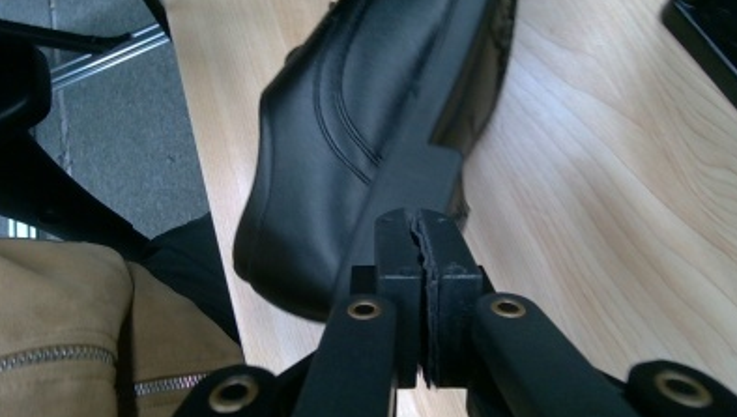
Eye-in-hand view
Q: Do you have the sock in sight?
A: No.
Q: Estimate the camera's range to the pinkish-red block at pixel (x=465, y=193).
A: I don't see any pinkish-red block in this image.
